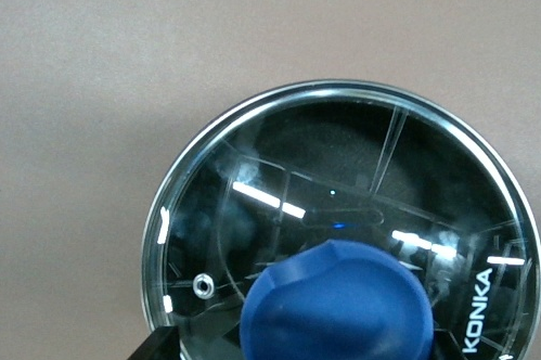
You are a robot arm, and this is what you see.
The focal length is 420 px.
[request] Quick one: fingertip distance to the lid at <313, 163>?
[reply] Approx. 8.3 cm
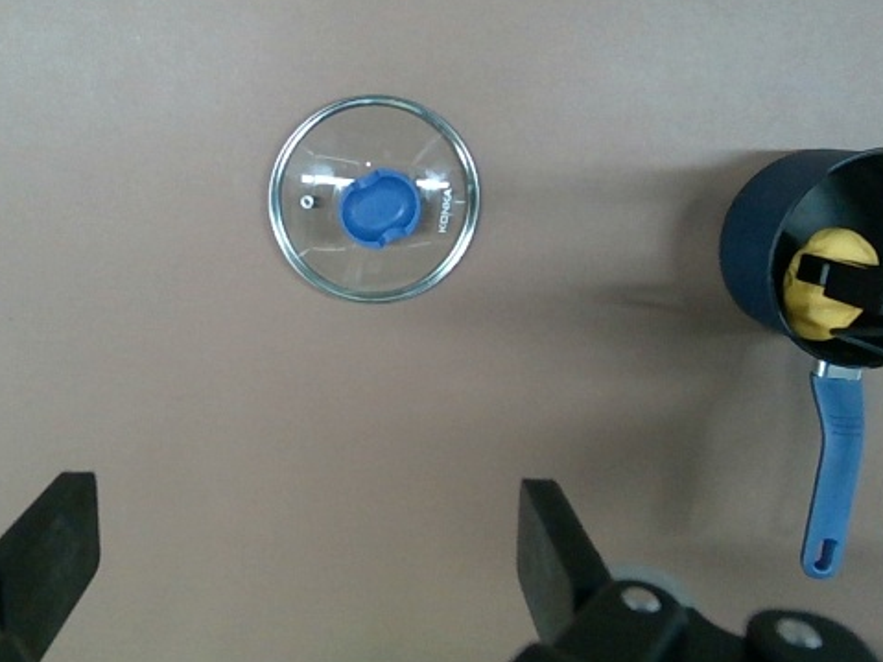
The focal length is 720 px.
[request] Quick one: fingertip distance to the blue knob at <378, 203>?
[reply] Approx. 39.9 cm
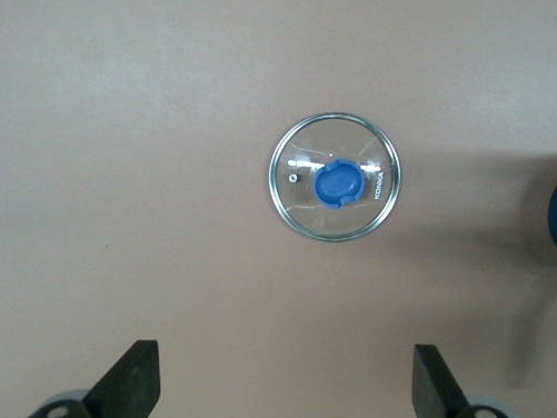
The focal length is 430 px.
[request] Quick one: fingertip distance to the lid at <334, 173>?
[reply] Approx. 38.0 cm
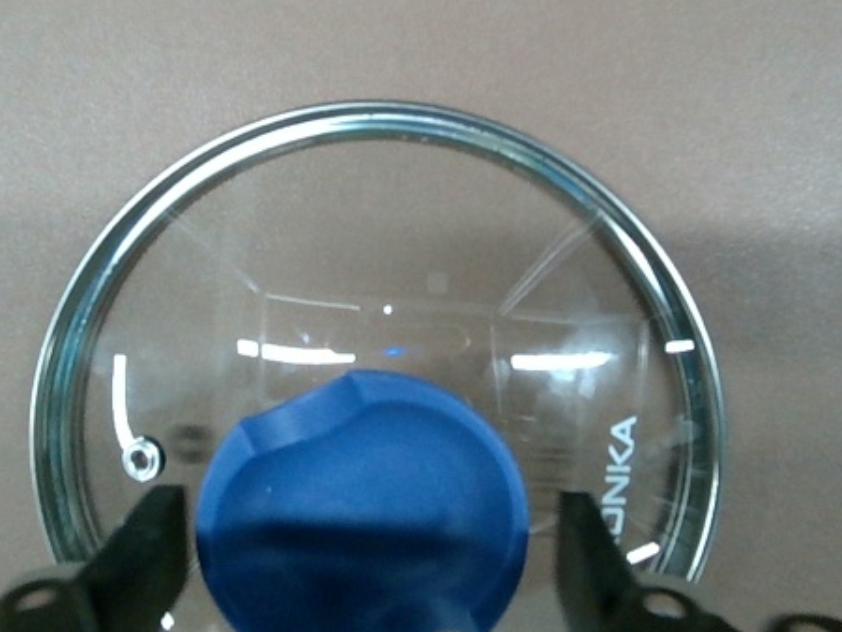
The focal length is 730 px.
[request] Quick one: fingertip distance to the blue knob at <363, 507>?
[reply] Approx. 3.8 cm
